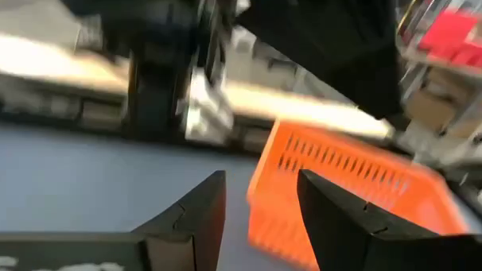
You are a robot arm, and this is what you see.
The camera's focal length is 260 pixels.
Can you tell me how I should move the hand, sideways, vertically and forward or back, to get to the basket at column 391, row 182 (mm)?
Answer: right: 136 / down: 70 / forward: 115
